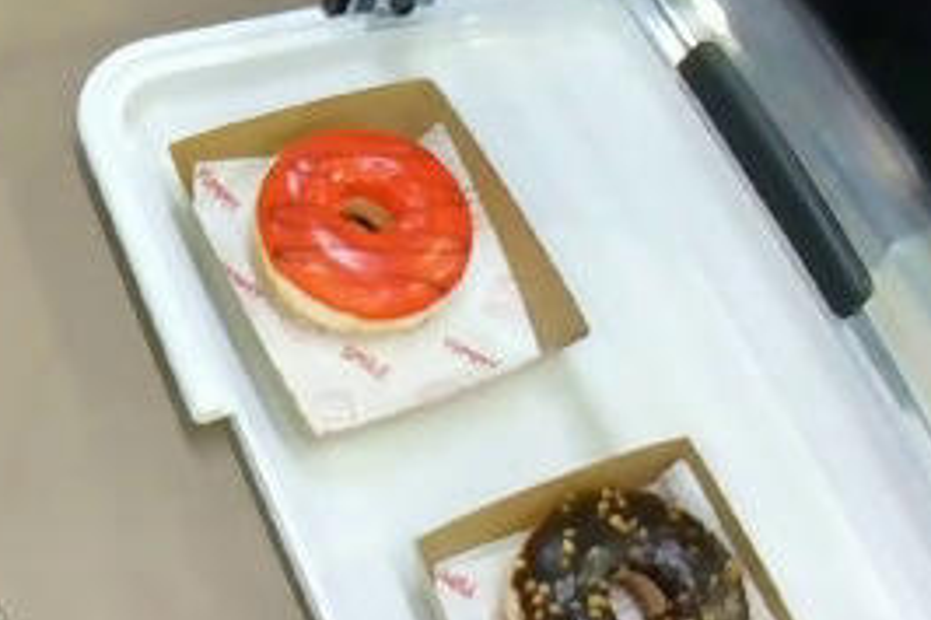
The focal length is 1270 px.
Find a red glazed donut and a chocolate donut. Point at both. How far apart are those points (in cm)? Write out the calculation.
Red glazed donut: at (358, 211), depth ≈ 51.4 cm
Chocolate donut: at (624, 607), depth ≈ 44.9 cm
Offset in the image plane ≈ 17.8 cm
Depth offset = 51.4 - 44.9 = 6.5 cm
Distance = sqrt(offset in the image plane^2 + depth offset^2) = sqrt(17.8^2 + 6.5^2) = 18.9 cm
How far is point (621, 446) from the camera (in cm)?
51.7
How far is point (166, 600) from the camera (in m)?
0.45
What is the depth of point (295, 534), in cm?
45.2
